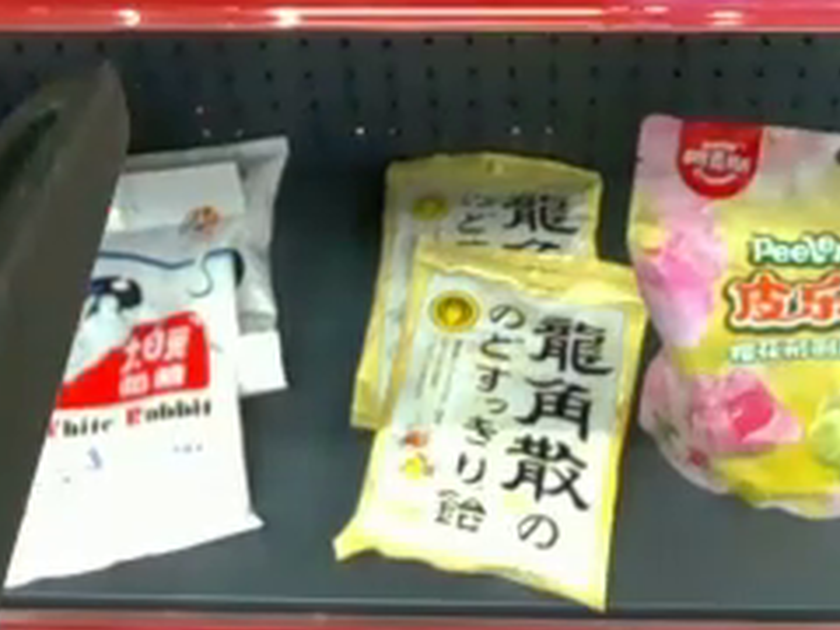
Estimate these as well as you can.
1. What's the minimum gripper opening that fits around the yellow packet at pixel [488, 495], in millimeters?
119 mm
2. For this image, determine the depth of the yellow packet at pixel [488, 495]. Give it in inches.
22.1 in
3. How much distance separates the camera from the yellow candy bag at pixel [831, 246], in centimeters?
49.5 cm
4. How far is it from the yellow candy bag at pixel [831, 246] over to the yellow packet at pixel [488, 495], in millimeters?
206 mm
